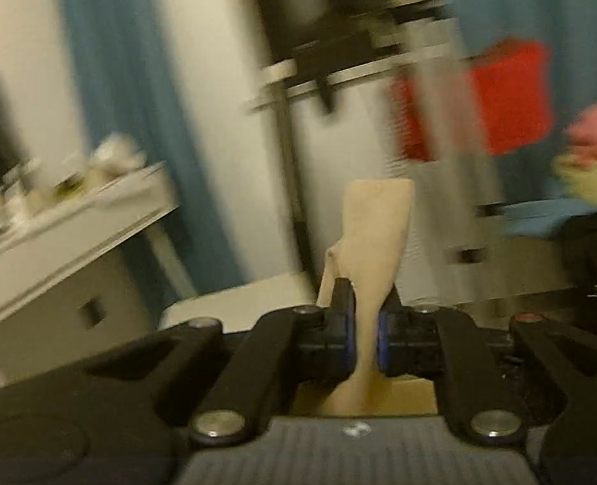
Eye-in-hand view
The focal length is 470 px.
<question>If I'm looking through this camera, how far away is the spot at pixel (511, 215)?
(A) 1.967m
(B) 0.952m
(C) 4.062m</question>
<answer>(B)</answer>
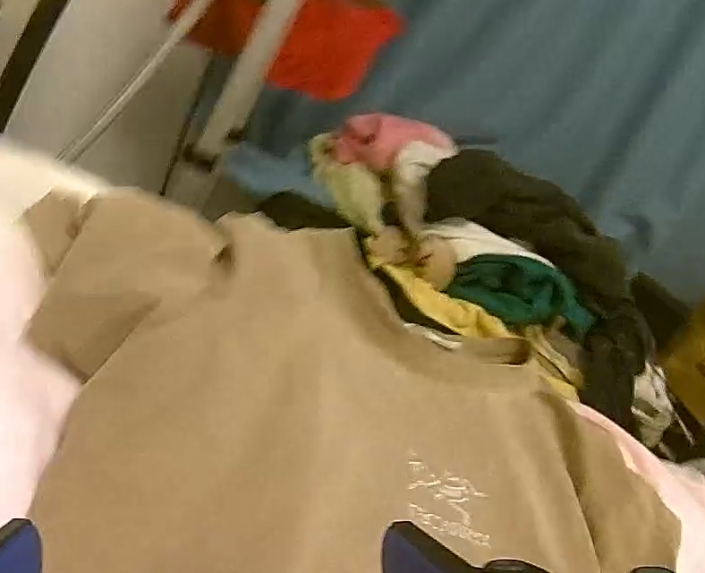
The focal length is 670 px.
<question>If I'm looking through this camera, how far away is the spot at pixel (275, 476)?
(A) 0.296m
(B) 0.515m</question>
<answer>(A)</answer>
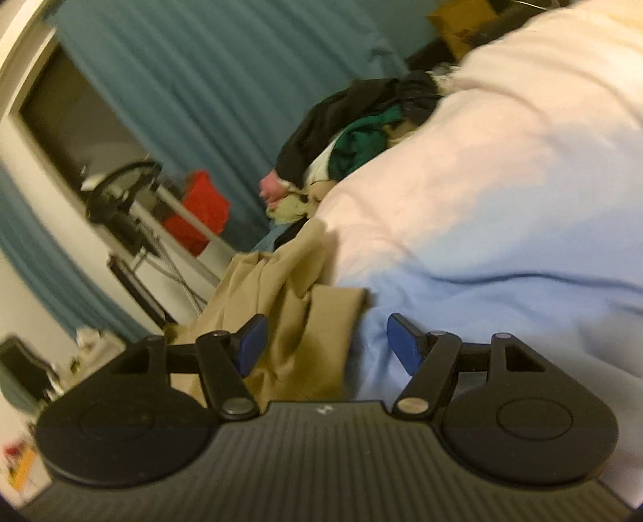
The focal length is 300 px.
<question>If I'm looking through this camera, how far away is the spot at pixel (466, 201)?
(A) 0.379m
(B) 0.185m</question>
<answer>(B)</answer>
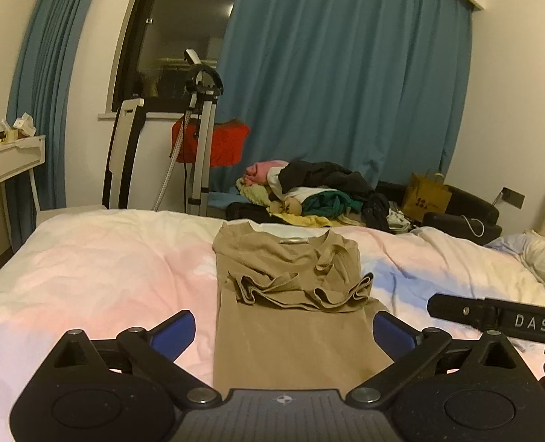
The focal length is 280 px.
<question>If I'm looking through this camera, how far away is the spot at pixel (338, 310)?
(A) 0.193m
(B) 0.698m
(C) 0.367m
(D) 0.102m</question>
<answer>(C)</answer>
